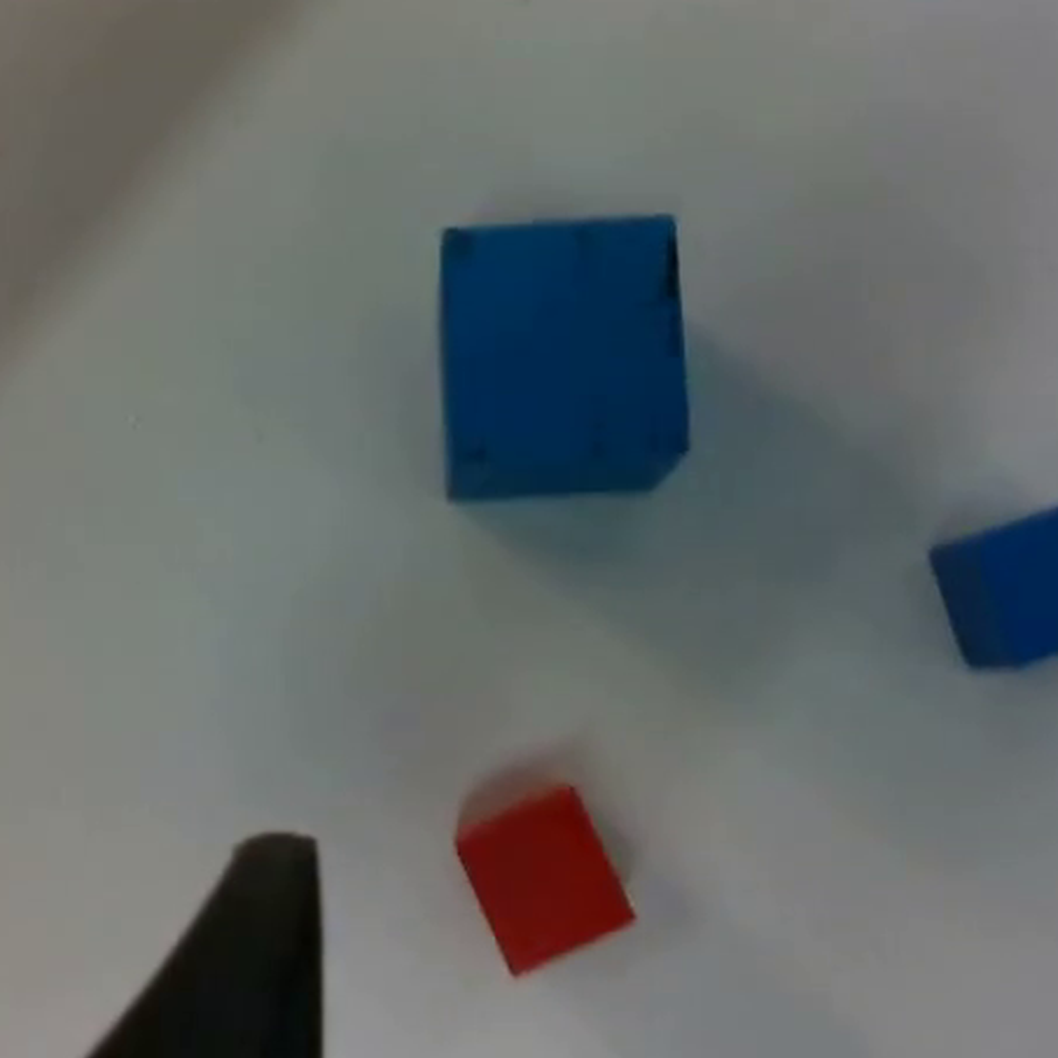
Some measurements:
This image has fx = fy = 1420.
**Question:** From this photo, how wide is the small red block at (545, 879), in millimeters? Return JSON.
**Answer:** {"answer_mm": 27}

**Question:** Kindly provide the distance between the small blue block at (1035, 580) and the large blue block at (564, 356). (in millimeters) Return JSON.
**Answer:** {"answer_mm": 111}

